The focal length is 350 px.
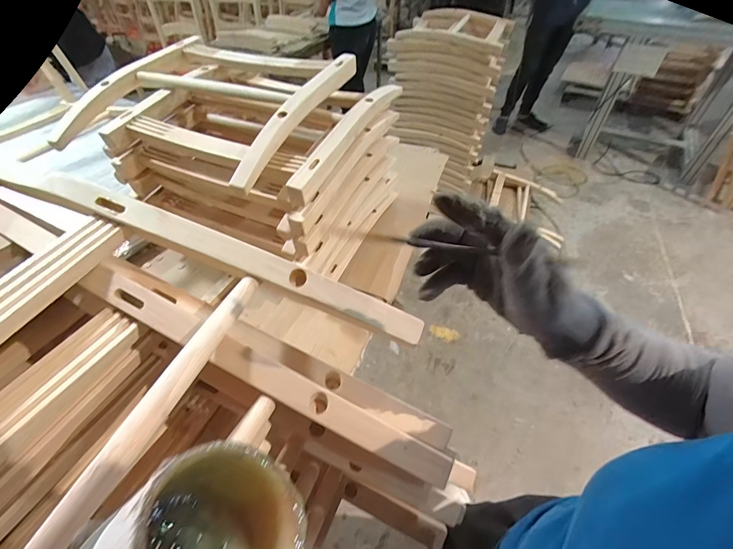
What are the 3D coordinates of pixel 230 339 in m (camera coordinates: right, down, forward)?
(-0.142, 0.069, 0.361)

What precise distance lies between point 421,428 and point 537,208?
2.419m

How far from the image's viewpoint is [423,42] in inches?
69.96

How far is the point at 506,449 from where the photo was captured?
1.285 metres

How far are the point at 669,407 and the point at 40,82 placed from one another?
2.693 m

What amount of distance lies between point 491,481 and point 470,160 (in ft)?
5.343

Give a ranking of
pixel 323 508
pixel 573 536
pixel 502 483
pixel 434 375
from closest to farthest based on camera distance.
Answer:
1. pixel 573 536
2. pixel 323 508
3. pixel 502 483
4. pixel 434 375

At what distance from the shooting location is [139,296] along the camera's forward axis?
1.241 feet

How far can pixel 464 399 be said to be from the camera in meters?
1.437

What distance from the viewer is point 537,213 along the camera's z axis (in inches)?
95.10

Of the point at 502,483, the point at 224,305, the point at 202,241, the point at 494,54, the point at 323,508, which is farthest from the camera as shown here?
the point at 494,54

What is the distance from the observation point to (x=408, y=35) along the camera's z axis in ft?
5.883

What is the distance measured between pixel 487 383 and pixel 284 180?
1.244m

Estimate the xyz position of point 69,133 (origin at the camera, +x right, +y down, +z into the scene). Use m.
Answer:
(-0.609, -0.289, 0.709)

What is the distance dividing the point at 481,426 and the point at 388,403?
111.5 centimetres

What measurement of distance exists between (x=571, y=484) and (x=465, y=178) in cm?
160.0

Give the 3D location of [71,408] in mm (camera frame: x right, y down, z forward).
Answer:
(-301, 137, 352)

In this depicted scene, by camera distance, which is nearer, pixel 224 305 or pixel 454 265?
pixel 454 265

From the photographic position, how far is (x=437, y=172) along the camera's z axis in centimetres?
123.5

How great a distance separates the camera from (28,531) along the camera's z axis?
1.163ft

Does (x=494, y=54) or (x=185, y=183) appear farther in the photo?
(x=494, y=54)

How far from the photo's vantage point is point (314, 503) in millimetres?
465
